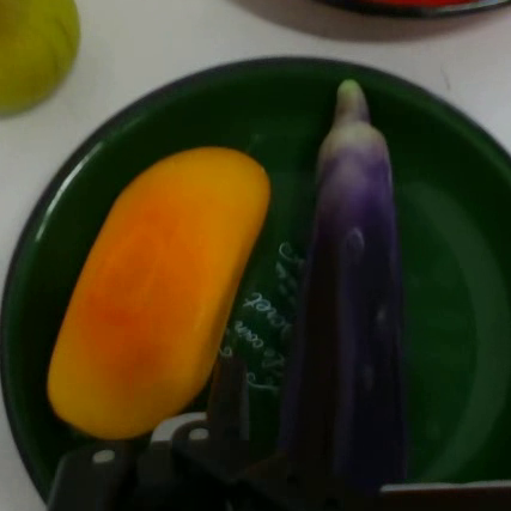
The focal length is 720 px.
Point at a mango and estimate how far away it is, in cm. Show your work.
Location: (147, 314)
Opposite edges: (84, 265), (227, 315)
Span in pixels = sqrt((227 - 84)^2 + (315 - 265)^2) = 151 px
True span ≈ 5.6 cm
Depth = focal length * true span / span in pixels = 720 * 5.6 / 151 = 26.7 cm
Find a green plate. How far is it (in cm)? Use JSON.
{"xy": [493, 320], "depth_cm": 29.9}
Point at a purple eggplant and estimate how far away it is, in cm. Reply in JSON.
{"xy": [341, 418], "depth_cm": 25.4}
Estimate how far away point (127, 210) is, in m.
0.273
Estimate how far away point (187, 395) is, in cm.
26.6
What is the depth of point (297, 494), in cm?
10.9
